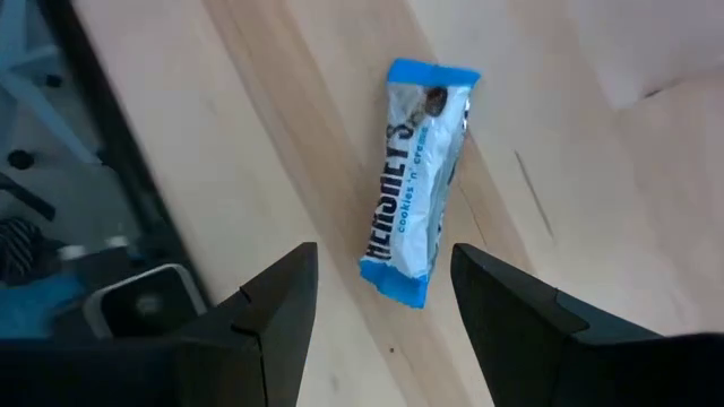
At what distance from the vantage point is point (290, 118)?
0.16 metres

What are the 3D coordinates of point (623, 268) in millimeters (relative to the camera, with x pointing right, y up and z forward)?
(95, -24, 132)

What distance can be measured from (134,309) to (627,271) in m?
0.18

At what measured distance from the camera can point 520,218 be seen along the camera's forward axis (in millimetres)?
139

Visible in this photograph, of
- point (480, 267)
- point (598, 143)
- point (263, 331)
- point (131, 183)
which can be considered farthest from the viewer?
point (131, 183)

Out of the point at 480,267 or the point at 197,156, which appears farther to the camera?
the point at 197,156

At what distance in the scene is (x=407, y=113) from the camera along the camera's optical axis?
0.13m

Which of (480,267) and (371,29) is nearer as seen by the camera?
(480,267)

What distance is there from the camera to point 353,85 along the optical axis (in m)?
0.15

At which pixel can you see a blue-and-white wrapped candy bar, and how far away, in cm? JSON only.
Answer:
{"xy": [415, 182], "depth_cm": 12.8}

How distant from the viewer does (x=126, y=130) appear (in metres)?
0.18

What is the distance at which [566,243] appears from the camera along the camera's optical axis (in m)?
0.14

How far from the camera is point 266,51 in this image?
0.513ft

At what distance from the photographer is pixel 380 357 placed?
159mm

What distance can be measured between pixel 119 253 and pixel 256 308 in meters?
0.12

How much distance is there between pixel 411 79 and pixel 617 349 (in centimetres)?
10.9

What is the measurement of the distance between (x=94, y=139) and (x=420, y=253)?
0.17 m

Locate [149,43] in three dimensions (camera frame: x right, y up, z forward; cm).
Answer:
(-9.8, 7.4, 17.0)
